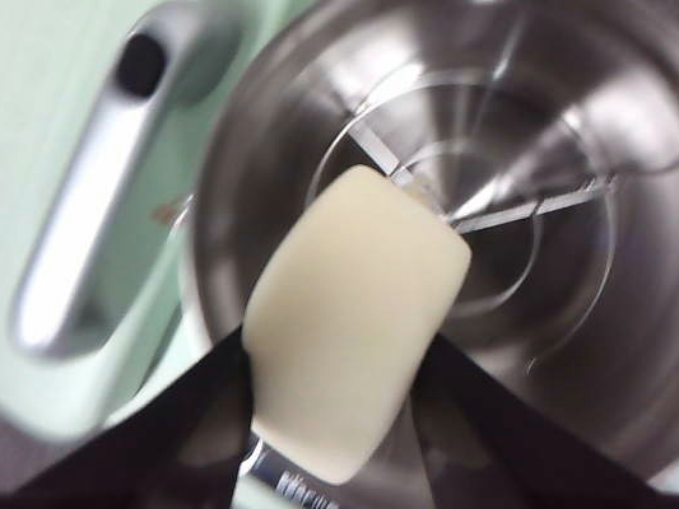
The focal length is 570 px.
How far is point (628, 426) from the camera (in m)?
0.17
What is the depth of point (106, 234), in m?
0.20
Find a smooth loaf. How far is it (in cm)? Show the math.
Location: (352, 299)
Edge pixels: (276, 448), (405, 192)
Apparent size = sqrt((405 - 276)^2 + (448 - 192)^2) = 287 px
Real size ≈ 5.6 cm
Distance = focal length * real size / apparent size = 570 * 5.6 / 287 = 11.1 cm
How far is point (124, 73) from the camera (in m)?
0.18
